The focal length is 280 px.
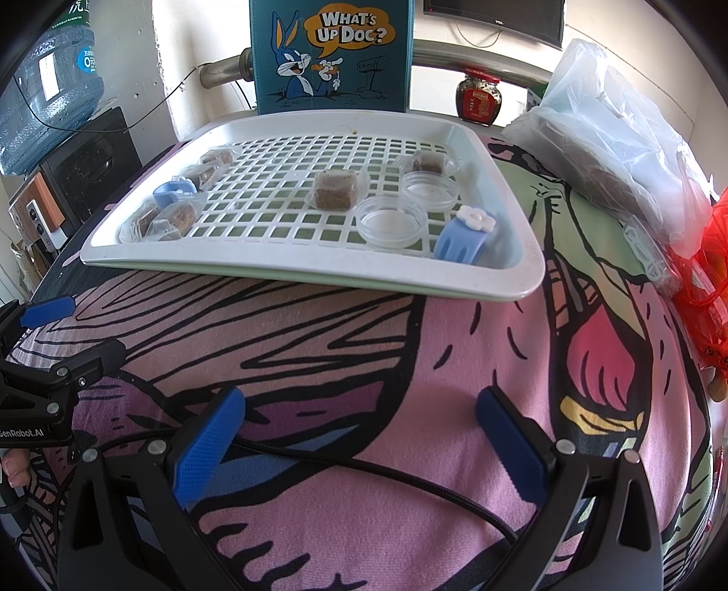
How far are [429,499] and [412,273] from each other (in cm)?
8.9

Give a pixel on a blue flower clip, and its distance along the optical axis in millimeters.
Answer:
(462, 240), 127 millimeters

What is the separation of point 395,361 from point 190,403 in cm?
10.0

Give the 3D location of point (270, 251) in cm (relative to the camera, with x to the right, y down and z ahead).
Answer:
(-3.8, -2.4, 11.2)

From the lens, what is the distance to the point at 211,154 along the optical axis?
0.717 feet

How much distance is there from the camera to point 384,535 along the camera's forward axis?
0.08 m

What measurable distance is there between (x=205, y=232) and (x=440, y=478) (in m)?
0.20

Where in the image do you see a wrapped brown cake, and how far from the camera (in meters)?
(335,190), 0.160 meters

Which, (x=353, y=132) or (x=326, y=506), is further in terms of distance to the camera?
(x=353, y=132)

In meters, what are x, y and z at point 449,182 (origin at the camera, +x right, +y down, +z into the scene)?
(0.067, -0.094, 0.188)

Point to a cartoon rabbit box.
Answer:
[331,54]

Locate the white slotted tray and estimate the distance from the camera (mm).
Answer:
[523, 272], 110 mm

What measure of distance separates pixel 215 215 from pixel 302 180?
2.88 inches

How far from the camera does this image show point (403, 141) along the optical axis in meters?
0.26

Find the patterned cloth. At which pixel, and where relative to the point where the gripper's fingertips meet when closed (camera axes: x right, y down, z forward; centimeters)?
(364, 363), offset (0.1, -1.1, -0.5)

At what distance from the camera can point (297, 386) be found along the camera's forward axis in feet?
0.39

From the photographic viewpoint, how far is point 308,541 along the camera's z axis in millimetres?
77

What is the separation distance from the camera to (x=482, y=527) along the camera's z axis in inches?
3.01

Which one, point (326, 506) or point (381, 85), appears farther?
point (381, 85)

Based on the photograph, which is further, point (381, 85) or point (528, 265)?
point (381, 85)

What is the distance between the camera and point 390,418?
109 mm

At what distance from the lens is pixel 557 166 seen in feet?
0.81
